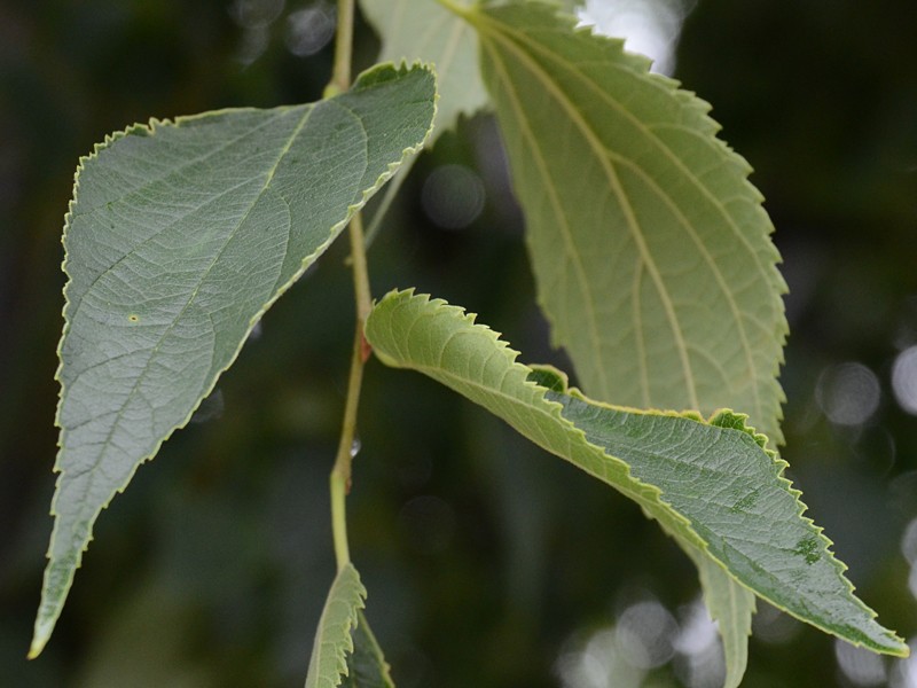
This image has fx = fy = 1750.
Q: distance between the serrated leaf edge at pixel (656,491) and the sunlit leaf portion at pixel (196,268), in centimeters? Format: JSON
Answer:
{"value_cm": 6.5}
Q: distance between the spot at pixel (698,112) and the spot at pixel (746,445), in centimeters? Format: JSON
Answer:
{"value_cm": 7.5}
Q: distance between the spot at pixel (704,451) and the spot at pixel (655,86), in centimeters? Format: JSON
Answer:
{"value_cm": 8.1}
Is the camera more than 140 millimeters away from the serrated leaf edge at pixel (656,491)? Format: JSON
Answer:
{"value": true}
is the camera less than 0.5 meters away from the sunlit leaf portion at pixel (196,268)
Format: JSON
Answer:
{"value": true}
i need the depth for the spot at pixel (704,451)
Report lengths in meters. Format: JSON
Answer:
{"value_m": 0.236}
